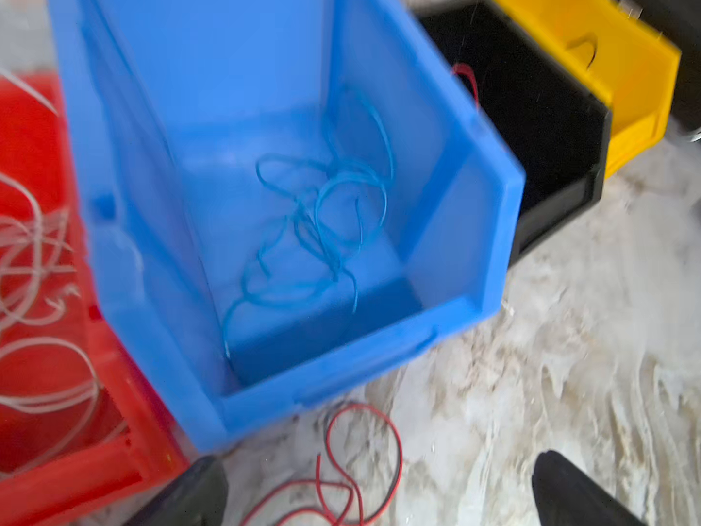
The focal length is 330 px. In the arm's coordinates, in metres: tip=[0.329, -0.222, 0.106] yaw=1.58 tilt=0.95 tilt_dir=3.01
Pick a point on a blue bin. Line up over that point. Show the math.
Blue bin: pixel (210, 75)
Going straight down, the gripper lands at: (344, 464)
Offset right in the picture ≈ -0.102 m
Offset up in the picture ≈ 0.213 m
Picture right, in the arm's axes = (cos(yaw), sin(yaw)) = (cos(1.58), sin(1.58)) = (-0.009, 1.000)
Picture up, in the arm's axes = (-sin(yaw), cos(yaw)) = (-1.000, -0.009)
Move = offset right × picture right + offset up × picture up = -0.102 × (-0.009, 1.000) + 0.213 × (-1.000, -0.009) = (-0.212, -0.104) m
Target = tip + move = (0.329, -0.222) + (-0.212, -0.104) = (0.117, -0.326) m
Length of the move = √((-0.212)² + (-0.104)²) = 0.236 m
Lined up to begin with (within 0.02 m)? 0.236 ≥ 0.02, so no
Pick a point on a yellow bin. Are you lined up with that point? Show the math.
Yellow bin: pixel (609, 49)
Going straight down, the gripper lands at: (344, 464)
Offset right in the picture ≈ 0.222 m
Offset up in the picture ≈ 0.318 m
Picture right, in the arm's axes = (cos(yaw), sin(yaw)) = (cos(1.58), sin(1.58)) = (-0.009, 1.000)
Picture up, in the arm's axes = (-sin(yaw), cos(yaw)) = (-1.000, -0.009)
Move = offset right × picture right + offset up × picture up = 0.222 × (-0.009, 1.000) + 0.318 × (-1.000, -0.009) = (-0.320, 0.219) m
Target = tip + move = (0.329, -0.222) + (-0.320, 0.219) = (0.009, -0.003) m
Length of the move = √((-0.320)² + 0.219²) = 0.388 m
Lined up (within 0.02 m)? 0.388 ≥ 0.02, so no
